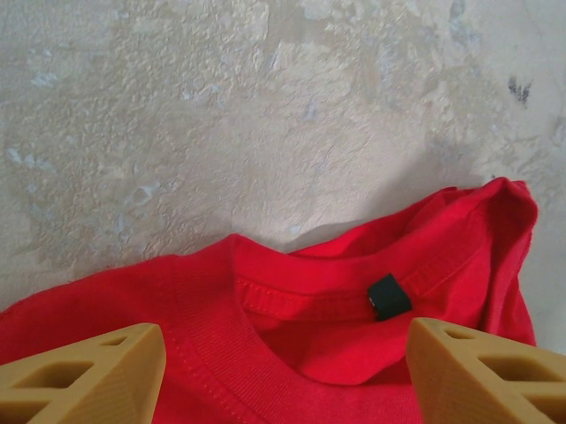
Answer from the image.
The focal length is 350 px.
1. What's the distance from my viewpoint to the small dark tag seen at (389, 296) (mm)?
Maybe 145 millimetres.
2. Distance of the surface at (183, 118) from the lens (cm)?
12.3 centimetres from the camera.
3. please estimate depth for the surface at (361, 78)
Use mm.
I'd say 167 millimetres.
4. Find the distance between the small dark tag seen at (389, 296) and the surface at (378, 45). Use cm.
Roughly 12.3 centimetres.
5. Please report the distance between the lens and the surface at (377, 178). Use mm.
About 173 millimetres from the camera.
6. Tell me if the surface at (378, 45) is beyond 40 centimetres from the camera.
No.
